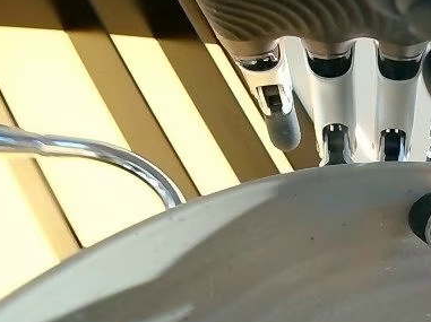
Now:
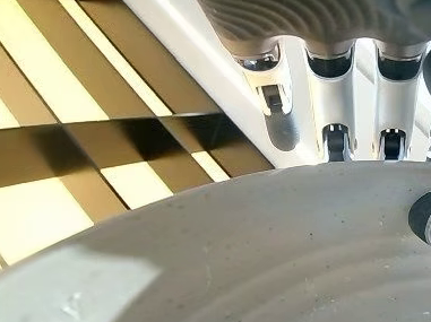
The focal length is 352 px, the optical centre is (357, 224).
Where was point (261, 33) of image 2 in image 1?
on the gripper
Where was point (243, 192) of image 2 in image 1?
moved
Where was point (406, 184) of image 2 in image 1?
moved
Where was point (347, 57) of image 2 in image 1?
on the gripper
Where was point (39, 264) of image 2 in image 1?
on the gripper
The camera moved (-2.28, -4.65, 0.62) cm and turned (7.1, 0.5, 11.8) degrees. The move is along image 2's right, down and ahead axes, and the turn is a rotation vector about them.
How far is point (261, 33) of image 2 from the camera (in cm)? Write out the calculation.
Match in image 1: it moves with the camera, so can't triangulate
Depth ~ 7.2 cm
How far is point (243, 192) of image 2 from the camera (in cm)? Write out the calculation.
Match in image 1: it moved, so can't triangulate
Depth ~ 8.5 cm
